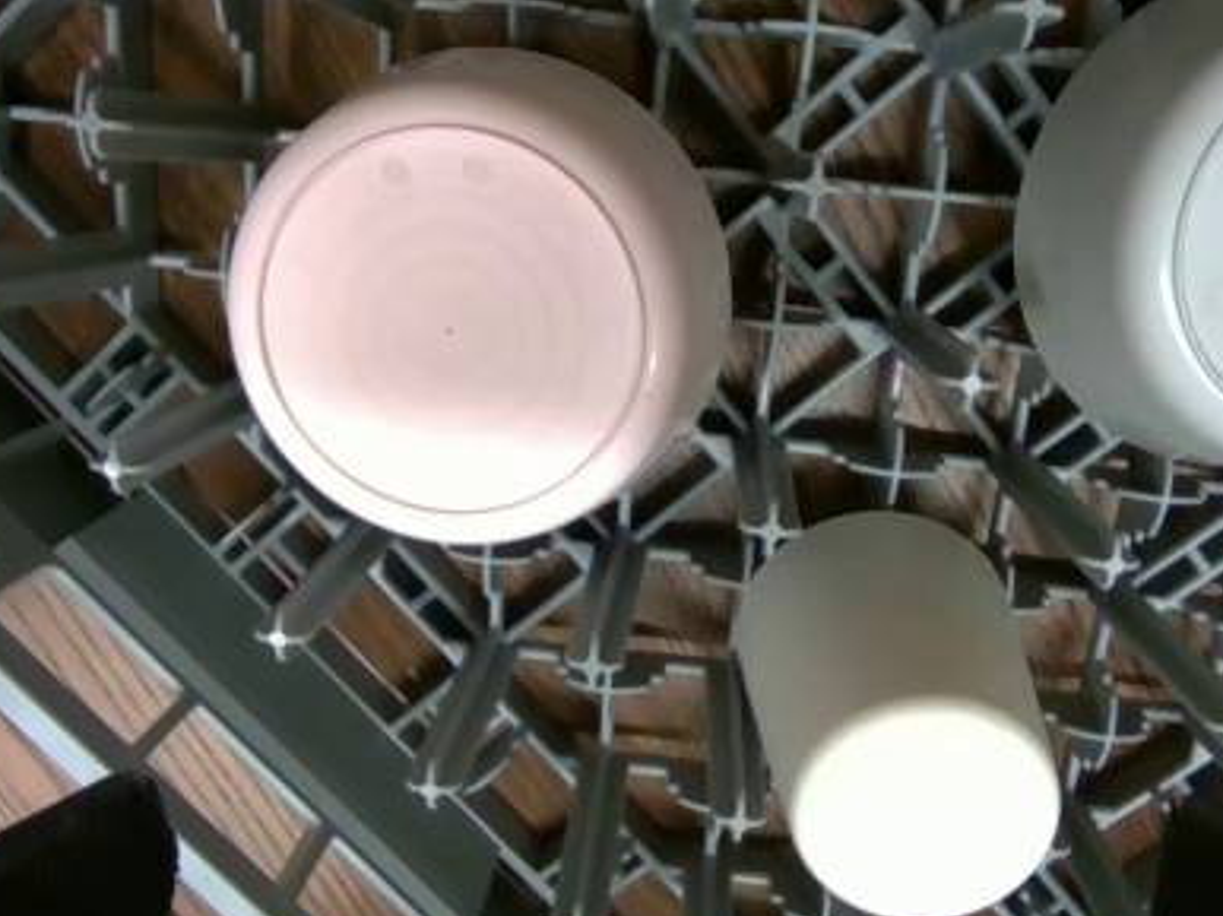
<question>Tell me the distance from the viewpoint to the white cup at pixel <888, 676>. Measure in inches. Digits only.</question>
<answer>8.5</answer>
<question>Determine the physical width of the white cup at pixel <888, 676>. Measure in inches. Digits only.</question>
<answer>2.3</answer>
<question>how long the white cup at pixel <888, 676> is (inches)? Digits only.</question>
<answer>3.9</answer>
